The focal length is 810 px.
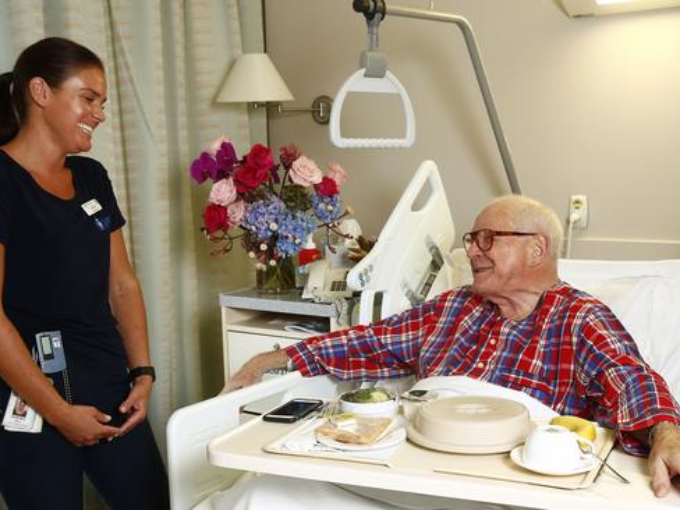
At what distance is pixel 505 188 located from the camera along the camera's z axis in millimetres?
2676

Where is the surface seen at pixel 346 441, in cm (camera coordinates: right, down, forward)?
(1, 28, 125)

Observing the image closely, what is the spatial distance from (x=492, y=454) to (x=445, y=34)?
6.05 feet

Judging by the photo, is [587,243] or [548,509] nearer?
[548,509]

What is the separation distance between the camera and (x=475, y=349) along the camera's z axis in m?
1.82

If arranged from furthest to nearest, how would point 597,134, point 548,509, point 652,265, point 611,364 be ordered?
point 597,134, point 652,265, point 611,364, point 548,509

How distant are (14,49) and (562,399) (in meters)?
1.75

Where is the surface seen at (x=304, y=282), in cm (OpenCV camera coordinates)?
(-11, 9, 260)

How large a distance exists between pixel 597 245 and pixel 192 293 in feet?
4.49

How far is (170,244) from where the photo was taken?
112 inches

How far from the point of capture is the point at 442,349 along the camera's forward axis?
1864 mm

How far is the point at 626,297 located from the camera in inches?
79.4

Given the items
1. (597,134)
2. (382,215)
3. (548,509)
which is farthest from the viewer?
(382,215)

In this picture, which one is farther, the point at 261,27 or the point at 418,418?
the point at 261,27

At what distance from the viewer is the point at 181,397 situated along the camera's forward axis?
2891mm

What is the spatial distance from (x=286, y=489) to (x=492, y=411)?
14.6 inches

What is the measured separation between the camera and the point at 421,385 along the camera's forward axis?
1.72 meters

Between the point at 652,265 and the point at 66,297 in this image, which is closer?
the point at 66,297

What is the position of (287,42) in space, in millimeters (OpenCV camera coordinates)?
(-200, -813, 3117)

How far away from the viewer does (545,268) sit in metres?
1.80

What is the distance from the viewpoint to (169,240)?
2.76 meters

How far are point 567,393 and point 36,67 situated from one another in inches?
49.9

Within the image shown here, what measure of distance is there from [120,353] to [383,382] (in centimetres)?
62
